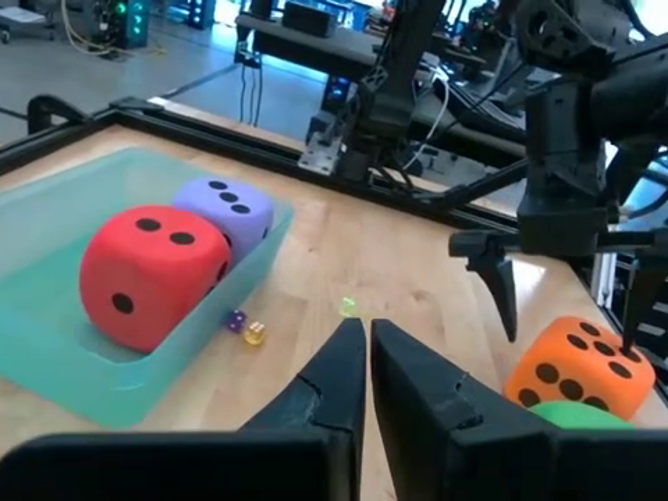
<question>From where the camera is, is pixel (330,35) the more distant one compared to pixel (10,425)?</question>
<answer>Yep.</answer>
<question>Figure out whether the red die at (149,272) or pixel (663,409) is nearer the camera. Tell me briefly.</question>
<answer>Should be the red die at (149,272).</answer>
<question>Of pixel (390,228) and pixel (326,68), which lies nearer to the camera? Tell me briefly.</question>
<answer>Pixel (390,228) is nearer the lens.</answer>
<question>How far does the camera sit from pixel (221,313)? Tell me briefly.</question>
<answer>The depth is 13.9 in.</answer>
